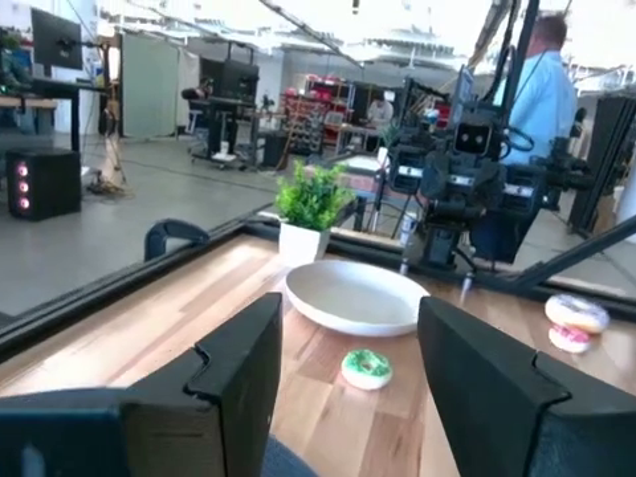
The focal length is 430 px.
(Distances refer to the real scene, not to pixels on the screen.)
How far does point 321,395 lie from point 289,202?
1.116 feet

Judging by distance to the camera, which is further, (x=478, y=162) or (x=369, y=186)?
(x=369, y=186)

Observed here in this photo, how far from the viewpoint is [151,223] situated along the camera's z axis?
3639 mm

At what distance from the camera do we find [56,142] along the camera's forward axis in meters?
3.912

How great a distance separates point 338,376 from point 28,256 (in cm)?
290.1

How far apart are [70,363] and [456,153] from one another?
0.509m

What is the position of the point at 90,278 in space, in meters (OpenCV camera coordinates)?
(-1.339, 0.238, 2.522)

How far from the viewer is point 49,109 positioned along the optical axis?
367.2cm

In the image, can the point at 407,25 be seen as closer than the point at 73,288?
No

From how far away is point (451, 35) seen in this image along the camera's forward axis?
16.039 feet

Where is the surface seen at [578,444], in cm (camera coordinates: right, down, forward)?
(3.3, 2.6, 5.3)

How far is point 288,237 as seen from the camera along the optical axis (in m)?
0.688

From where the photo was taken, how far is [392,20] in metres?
4.923

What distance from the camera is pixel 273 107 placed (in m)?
5.188

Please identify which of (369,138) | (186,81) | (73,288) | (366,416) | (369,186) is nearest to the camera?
(366,416)

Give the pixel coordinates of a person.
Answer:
(545, 80)

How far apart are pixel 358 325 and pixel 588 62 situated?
535.7 centimetres

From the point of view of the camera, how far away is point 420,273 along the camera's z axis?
74.7cm
